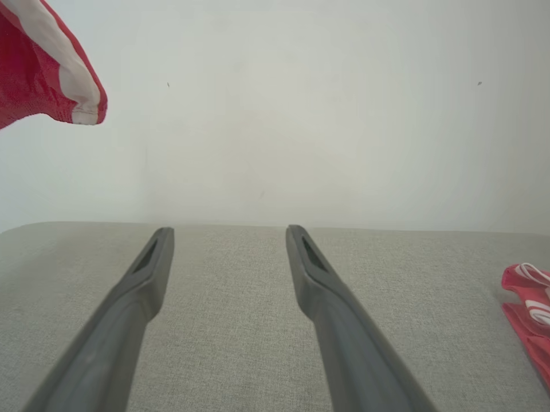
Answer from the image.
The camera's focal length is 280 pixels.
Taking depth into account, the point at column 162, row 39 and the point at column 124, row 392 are 26.4 in apart.
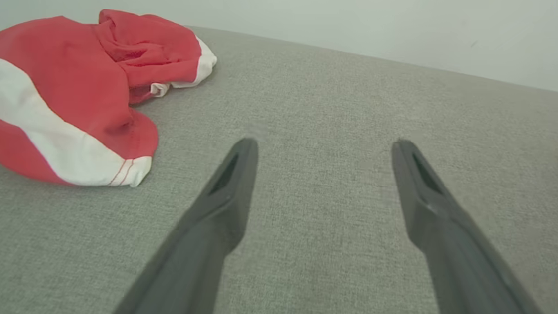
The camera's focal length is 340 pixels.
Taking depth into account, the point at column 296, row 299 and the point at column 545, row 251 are 6.7 in apart.
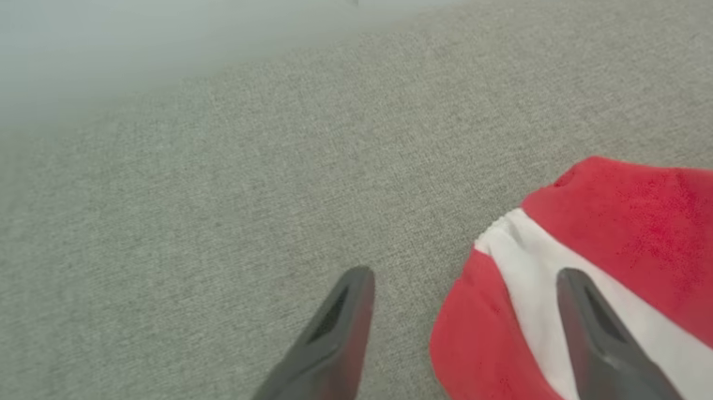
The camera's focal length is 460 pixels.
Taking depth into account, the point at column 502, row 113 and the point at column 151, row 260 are 6.3 in apart.
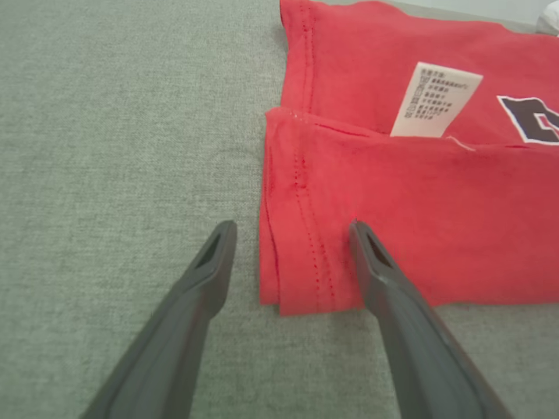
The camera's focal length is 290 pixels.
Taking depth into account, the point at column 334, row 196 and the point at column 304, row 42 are 4.5 in apart.
